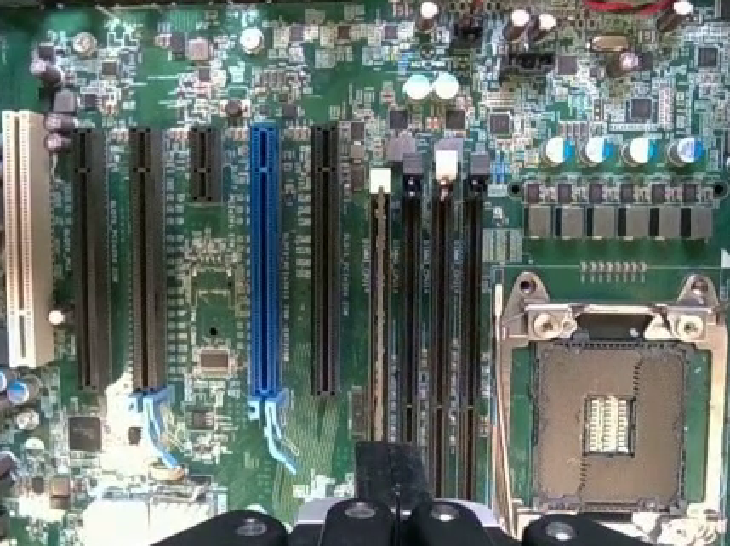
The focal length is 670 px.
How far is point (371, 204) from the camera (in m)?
0.221
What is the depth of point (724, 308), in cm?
21.0
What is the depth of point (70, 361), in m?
0.236
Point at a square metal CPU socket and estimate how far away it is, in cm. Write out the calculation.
Pixel: (611, 398)
Edge pixels: (607, 511), (612, 345)
Span in the image = √((612 - 607)² + (511 - 345)²) = 166 px
Real span ≈ 5.7 cm
Depth = focal length · real span / span in the image = 670 · 5.7 / 166 = 23.0 cm
